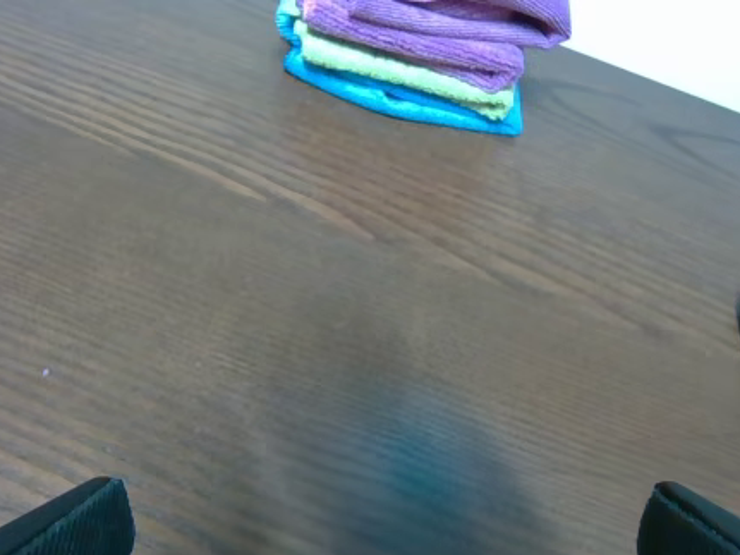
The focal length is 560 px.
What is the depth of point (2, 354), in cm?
21.6
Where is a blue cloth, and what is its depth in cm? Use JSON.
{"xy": [394, 100], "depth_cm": 37.8}
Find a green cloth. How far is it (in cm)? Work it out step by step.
Location: (328, 52)
Opposite edges: (301, 40), (510, 108)
Size in the image = sqrt((510 - 301)**2 + (108 - 40)**2) = 220 px
Actual size ~ 14.8 cm
Distance from the camera = focal length * actual size / size in the image = 560 * 14.8 / 220 = 37.7 cm
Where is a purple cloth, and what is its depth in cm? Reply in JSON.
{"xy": [466, 36], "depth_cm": 35.2}
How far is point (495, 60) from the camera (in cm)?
36.0
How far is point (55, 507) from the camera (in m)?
0.08
